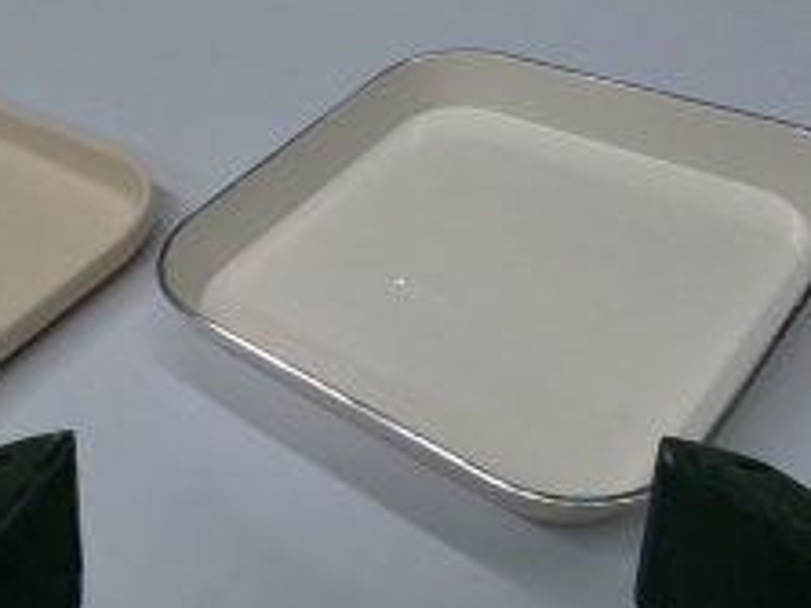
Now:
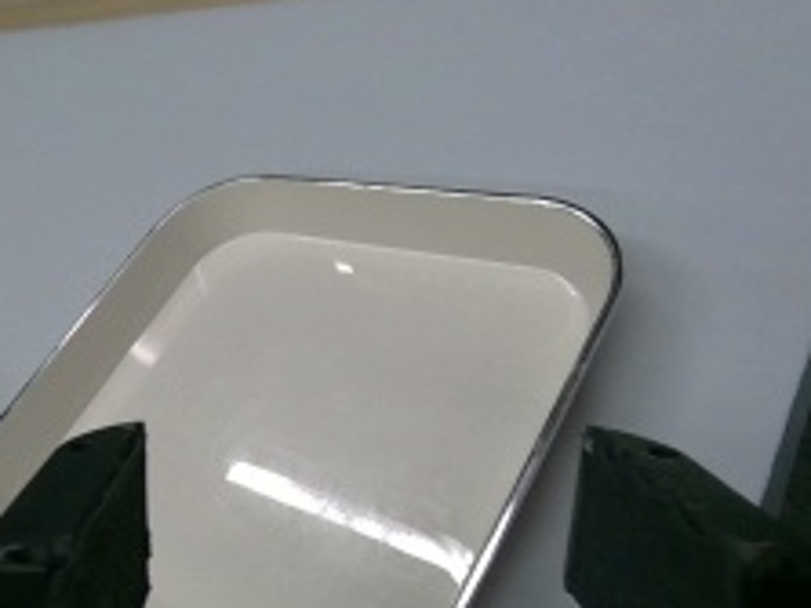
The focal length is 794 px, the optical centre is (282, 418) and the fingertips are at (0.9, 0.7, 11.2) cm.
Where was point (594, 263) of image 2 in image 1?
out of view
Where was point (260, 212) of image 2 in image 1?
[484, 87]
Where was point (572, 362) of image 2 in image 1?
[783, 288]
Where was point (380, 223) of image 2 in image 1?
[609, 123]
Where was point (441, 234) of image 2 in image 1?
[673, 146]
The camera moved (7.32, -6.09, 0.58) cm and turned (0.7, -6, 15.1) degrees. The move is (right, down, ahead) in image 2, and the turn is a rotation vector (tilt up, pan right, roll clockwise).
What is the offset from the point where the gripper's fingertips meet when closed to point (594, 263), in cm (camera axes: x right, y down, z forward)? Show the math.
In image 1: out of view, so can't triangulate
Depth by eye ~ 19.2 cm
Right of the camera = (x - centre x) * depth / focal length = (594 - 282) * 19.2 / 794 = 7.5 cm
Down from the camera = (y - centre y) * depth / focal length = (263 - 418) * 19.2 / 794 = -3.7 cm
Offset = (right, down, depth) - fingertips = (7.5, -3.7, 19.2) - (0.9, 0.7, 11.2) = (6.6, -4.4, 8.0) cm
If I closed now, would that point be between the fingertips? no
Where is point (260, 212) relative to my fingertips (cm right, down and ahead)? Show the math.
In image 1: (484, 87)
Lens distortion: small
Corrected for the turn = (484, 87) rotated by (-0.7, 6, -15.1) degrees = (477, 37)
Shift in x = 477 - 260 = 217 px
Pixels from centre = 477 - 282 = 195 px
Depth = (focal length * move right - pixels from centre * move ahead) / shift = (794 * 7.32 - 195 * 0.58) / 217 = (5812.08 - 113.1) / 217 = 5698.98 / 217 = 26.3 cm
Right of the camera = (x - centre x) * depth / focal length = (260 - 282) * 26.3 / 794 = -0.7 cm
Down from the camera = (y - centre y) * depth / focal length = (212 - 418) * 26.3 / 794 = -6.8 cm
Offset = (right, down, depth) - fingertips = (-0.7, -6.8, 26.3) - (0.9, 0.7, 11.2) = (-1.6, -7.5, 15.1) cm
If I closed now, would that point be between the fingertips? no
